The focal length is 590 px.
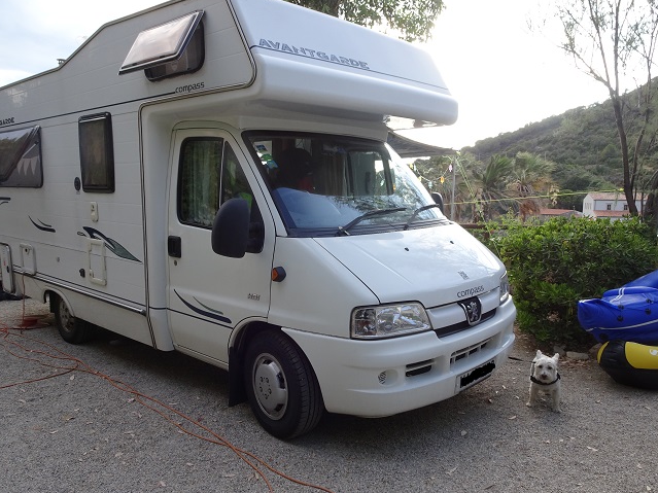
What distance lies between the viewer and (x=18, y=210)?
6.92 meters

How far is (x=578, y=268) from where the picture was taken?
231 inches

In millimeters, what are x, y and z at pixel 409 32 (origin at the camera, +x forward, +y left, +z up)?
(12859, -1765, 4704)

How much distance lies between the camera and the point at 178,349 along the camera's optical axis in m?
4.92

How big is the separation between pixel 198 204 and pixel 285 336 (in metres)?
1.35

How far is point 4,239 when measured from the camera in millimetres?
7327

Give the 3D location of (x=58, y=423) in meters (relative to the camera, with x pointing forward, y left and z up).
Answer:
(4.46, 2.04, -1.34)

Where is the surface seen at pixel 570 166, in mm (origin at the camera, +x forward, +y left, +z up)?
(14293, -5931, 1968)

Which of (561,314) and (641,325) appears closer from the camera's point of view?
(641,325)

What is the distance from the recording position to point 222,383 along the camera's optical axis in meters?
5.23

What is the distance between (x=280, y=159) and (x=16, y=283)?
4.61 metres

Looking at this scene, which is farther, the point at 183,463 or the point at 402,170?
the point at 402,170

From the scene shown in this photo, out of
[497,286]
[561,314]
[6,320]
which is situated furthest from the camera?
[6,320]

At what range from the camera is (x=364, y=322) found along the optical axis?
11.7 ft

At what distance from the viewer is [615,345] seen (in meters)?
4.79

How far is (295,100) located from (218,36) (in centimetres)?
72

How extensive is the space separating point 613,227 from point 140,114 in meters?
4.94

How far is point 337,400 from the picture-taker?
3679mm

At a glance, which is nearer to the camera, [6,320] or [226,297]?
[226,297]

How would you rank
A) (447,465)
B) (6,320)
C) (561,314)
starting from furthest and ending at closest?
1. (6,320)
2. (561,314)
3. (447,465)

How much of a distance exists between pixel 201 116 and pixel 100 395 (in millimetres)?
2506

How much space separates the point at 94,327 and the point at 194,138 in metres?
3.08

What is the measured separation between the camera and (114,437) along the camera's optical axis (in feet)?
13.7
